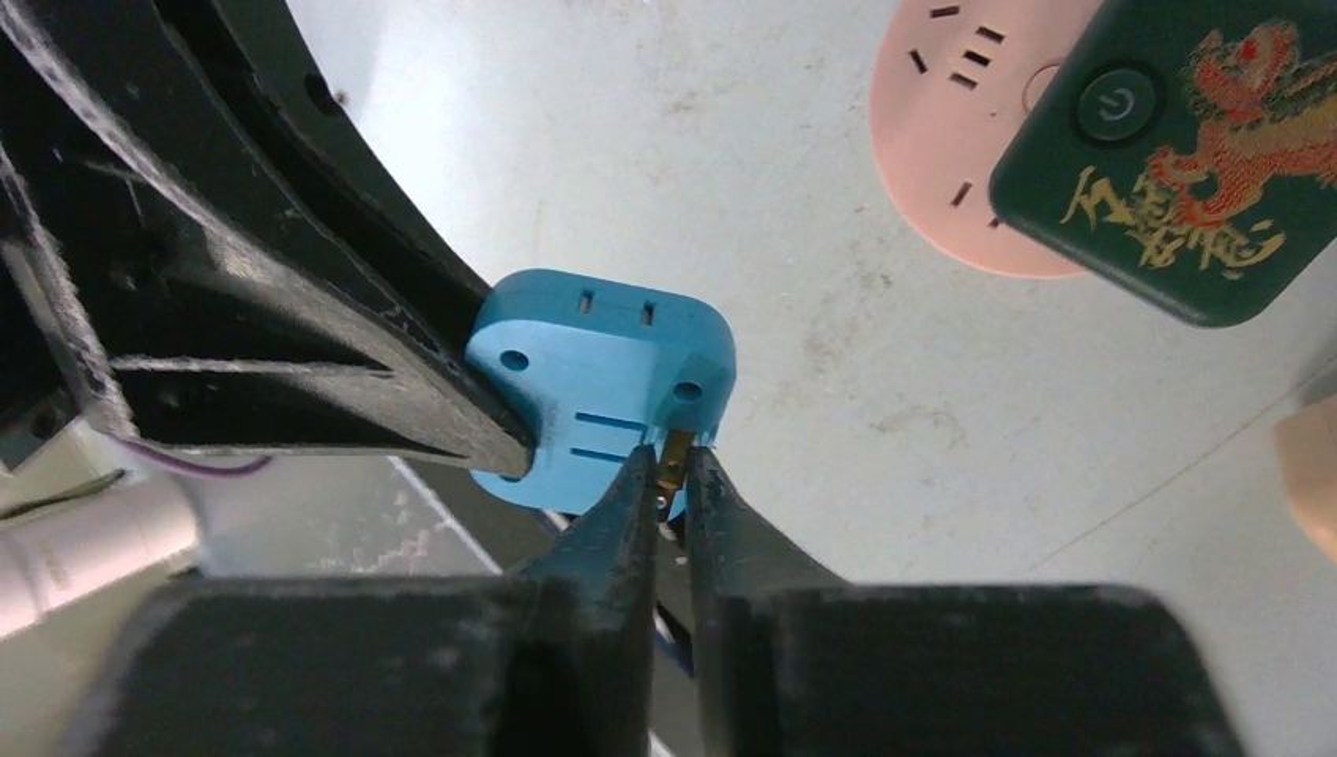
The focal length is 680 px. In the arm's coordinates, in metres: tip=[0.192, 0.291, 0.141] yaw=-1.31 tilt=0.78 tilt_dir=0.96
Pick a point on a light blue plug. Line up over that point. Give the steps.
Light blue plug: at (601, 354)
Where the gripper would land: (670, 461)
Error right in the image ≈ -0.007 m
Error up in the image ≈ 0.027 m
Image right, in the arm's axes = (cos(yaw), sin(yaw)) = (cos(-1.31), sin(-1.31)) = (0.258, -0.966)
Image up, in the arm's axes = (-sin(yaw), cos(yaw)) = (0.966, 0.258)
Move = error right × image right + error up × image up = -0.007 × (0.258, -0.966) + 0.027 × (0.966, 0.258) = (0.024, 0.014) m
Target = tip + move = (0.192, 0.291) + (0.024, 0.014) = (0.216, 0.305) m
Distance to move = √(0.024² + 0.014²) = 0.028 m
Lined up to begin with (within 0.02 m)? 0.028 ≥ 0.02, so no
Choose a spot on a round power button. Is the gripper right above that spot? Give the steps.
Round power button: at (1117, 106)
Where the gripper would land: (670, 461)
Error right in the image ≈ 0.072 m
Error up in the image ≈ 0.072 m
Image right, in the arm's axes = (cos(yaw), sin(yaw)) = (cos(-1.31), sin(-1.31)) = (0.258, -0.966)
Image up, in the arm's axes = (-sin(yaw), cos(yaw)) = (0.966, 0.258)
Move = error right × image right + error up × image up = 0.072 × (0.258, -0.966) + 0.072 × (0.966, 0.258) = (0.088, -0.051) m
Target = tip + move = (0.192, 0.291) + (0.088, -0.051) = (0.280, 0.240) m
Distance to move = √(0.088² + (-0.051)²) = 0.102 m
Lined up (within 0.02 m)? 0.102 ≥ 0.02, so no
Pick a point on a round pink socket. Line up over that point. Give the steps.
Round pink socket: at (972, 54)
Where the gripper would land: (670, 461)
Error right in the image ≈ 0.033 m
Error up in the image ≈ 0.090 m
Image right, in the arm's axes = (cos(yaw), sin(yaw)) = (cos(-1.31), sin(-1.31)) = (0.258, -0.966)
Image up, in the arm's axes = (-sin(yaw), cos(yaw)) = (0.966, 0.258)
Move = error right × image right + error up × image up = 0.033 × (0.258, -0.966) + 0.090 × (0.966, 0.258) = (0.095, -0.009) m
Target = tip + move = (0.192, 0.291) + (0.095, -0.009) = (0.287, 0.282) m
Distance to move = √(0.095² + (-0.009)²) = 0.095 m
Lined up to begin with (within 0.02 m)? 0.095 ≥ 0.02, so no
